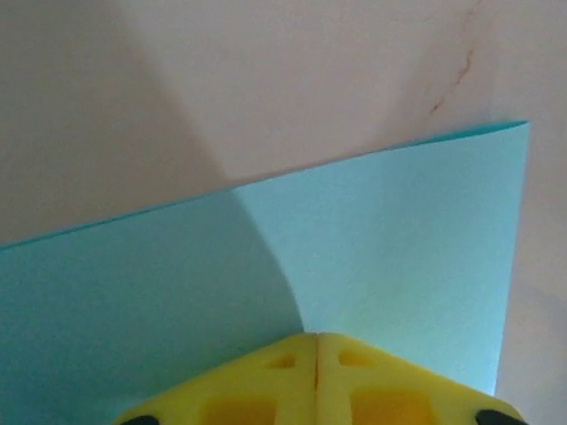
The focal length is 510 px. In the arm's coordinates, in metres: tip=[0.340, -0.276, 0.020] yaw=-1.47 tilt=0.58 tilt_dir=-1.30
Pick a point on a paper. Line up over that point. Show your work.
Paper: pixel (383, 249)
Spot straight below the gripper: (311, 354)
Error right in the image ~ 0.016 m
Error up in the image ~ 0.017 m
Image right, in the arm's axes = (cos(yaw), sin(yaw)) = (cos(-1.47), sin(-1.47)) = (0.101, -0.995)
Image up, in the arm's axes = (-sin(yaw), cos(yaw)) = (0.995, 0.101)
Move = error right * image right + error up * image up = 0.016 * (0.101, -0.995) + 0.017 * (0.995, 0.101) = (0.019, -0.014) m
New position = tip + move = (0.340, -0.276) + (0.019, -0.014) = (0.359, -0.290) m
Length of the move = sqrt(0.019**2 + (-0.014)**2) = 0.024 m
Lined up to begin with (within 0.02 m)? 0.024 >= 0.02, so no
